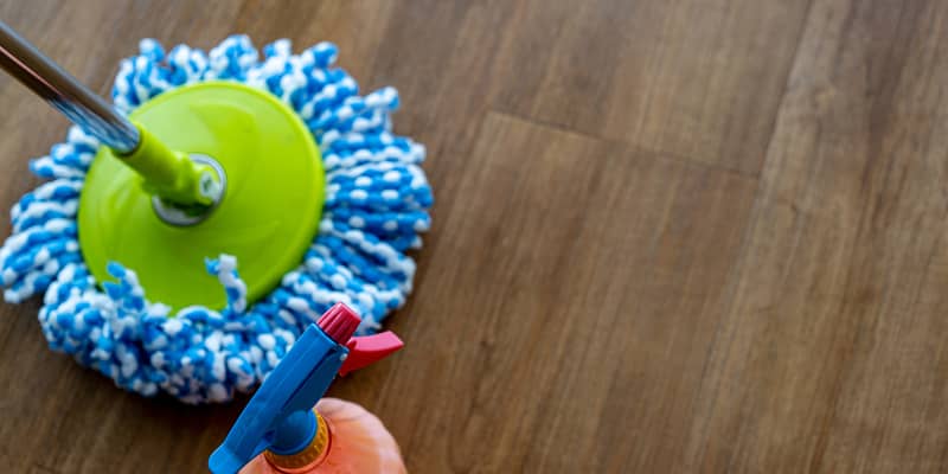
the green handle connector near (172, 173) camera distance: 86.1 cm.
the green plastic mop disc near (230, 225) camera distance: 90.3 cm.
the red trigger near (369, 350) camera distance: 77.3 cm.
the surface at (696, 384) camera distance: 91.8 cm.
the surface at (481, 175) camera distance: 96.2 cm.
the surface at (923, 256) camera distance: 93.4 cm.
